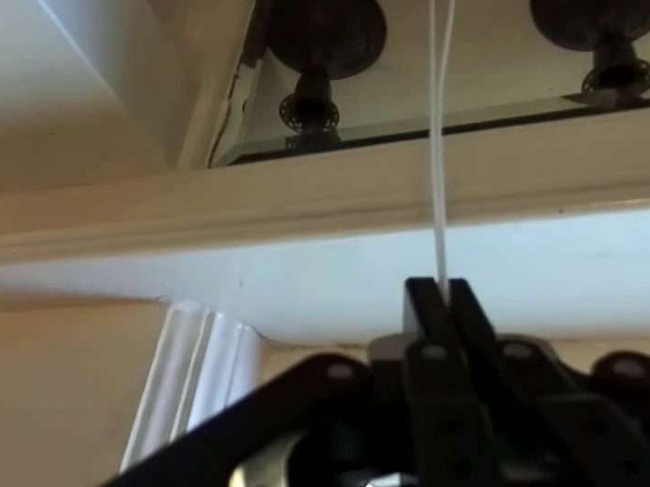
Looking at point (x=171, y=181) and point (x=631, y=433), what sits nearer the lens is point (x=631, y=433).
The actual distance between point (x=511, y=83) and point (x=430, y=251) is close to 33.2 cm.
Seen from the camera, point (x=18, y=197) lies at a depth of 35.5 cm.
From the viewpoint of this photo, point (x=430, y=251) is 23.1 cm away.
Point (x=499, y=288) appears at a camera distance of 24.3 cm.
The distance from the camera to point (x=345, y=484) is 12.3 cm.
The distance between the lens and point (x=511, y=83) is 51.8 cm.
